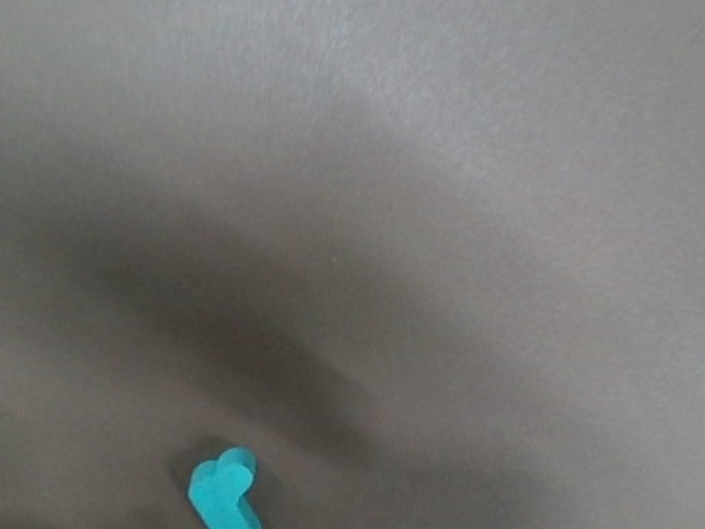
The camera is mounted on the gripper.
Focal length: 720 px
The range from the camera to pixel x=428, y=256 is 16.8 cm.
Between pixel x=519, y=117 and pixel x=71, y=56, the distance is 9.8 cm.
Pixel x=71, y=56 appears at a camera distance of 15.2 cm.
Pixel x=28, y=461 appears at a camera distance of 17.0 cm.
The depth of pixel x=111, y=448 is 17.1 cm.
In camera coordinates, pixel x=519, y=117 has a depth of 16.4 cm.
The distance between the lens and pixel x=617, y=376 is 18.0 cm.
